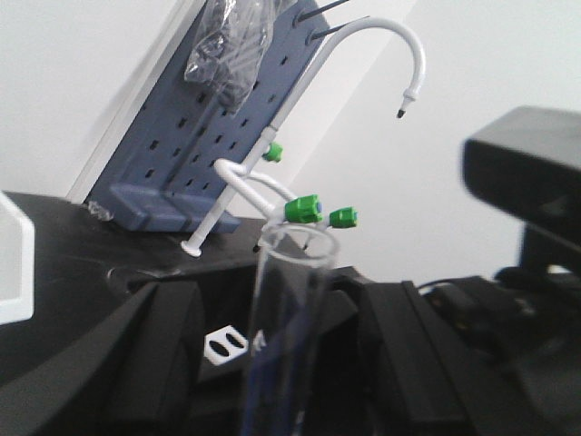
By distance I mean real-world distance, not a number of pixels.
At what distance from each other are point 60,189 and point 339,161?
35.36 inches

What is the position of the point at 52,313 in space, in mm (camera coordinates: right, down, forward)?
(-241, 122, 478)

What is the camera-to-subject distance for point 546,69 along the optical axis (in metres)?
1.173

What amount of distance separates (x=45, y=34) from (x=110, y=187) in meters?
0.268

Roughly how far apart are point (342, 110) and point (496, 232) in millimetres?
582

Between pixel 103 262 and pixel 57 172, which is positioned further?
pixel 57 172

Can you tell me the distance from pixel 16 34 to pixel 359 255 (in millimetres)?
1076

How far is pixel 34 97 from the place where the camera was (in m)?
0.589

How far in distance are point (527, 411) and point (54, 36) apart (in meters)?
0.630

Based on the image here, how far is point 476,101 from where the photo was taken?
4.089 feet

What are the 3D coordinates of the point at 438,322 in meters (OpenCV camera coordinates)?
(0.035, 0.027, 0.097)

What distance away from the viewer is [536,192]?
11.9cm

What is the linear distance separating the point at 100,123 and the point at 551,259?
682mm

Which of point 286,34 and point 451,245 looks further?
point 451,245

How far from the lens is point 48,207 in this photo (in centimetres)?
67.4

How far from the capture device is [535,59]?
1.186m

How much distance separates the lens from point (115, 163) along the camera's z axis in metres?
0.747

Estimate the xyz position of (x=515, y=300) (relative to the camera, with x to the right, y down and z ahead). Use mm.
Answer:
(68, 29, 129)

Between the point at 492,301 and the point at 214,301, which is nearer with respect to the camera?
the point at 492,301

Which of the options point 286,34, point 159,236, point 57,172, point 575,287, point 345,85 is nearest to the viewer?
point 575,287

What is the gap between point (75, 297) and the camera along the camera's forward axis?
52.7 cm

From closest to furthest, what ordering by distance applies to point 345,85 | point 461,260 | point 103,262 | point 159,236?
point 103,262, point 159,236, point 461,260, point 345,85

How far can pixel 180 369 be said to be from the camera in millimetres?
92
